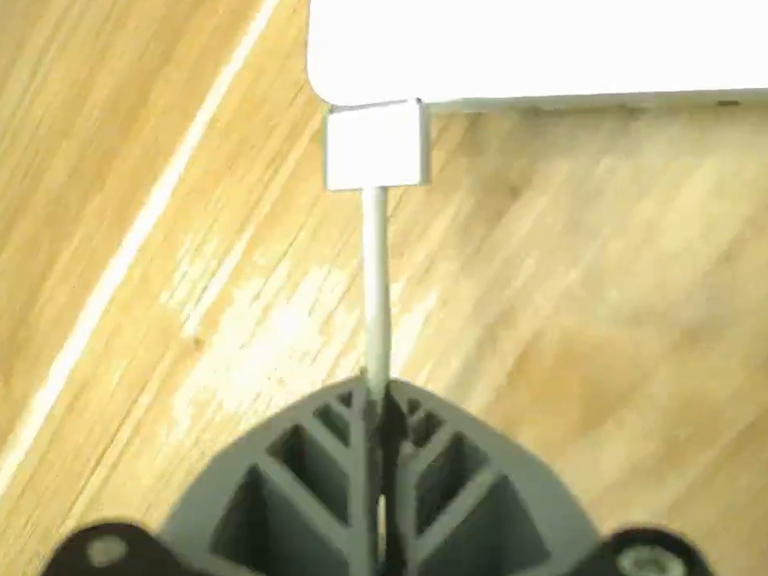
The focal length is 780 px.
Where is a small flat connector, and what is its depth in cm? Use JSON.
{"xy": [378, 147], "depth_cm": 12.0}
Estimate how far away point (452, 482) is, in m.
0.097
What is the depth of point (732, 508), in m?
0.121
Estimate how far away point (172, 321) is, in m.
0.180
